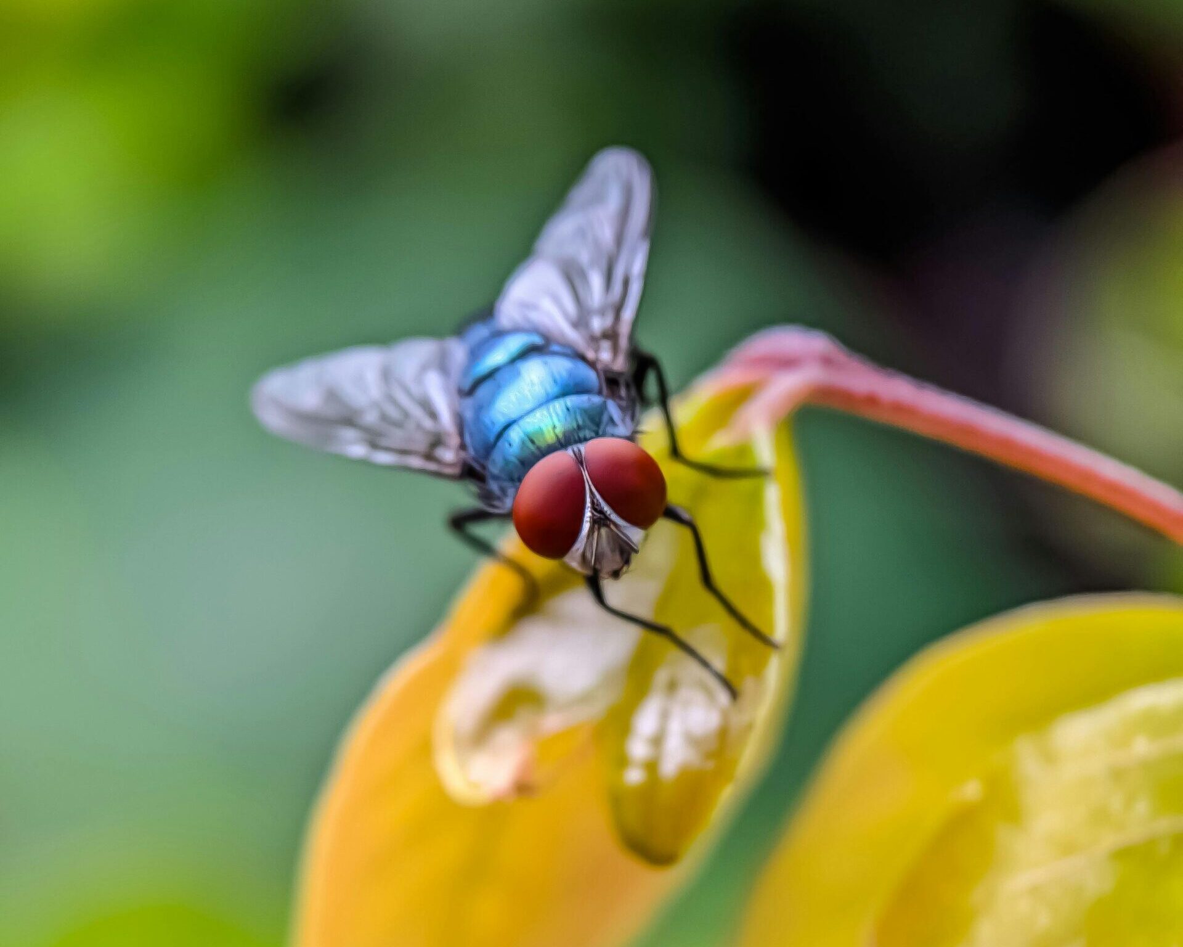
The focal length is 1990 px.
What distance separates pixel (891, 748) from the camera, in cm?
It's about 4.3 cm away.
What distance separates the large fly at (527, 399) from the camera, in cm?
It's about 4.9 cm away.
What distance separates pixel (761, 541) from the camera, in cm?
It's about 4.1 cm away.
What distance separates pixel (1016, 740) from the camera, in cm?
It's about 4.2 cm away.
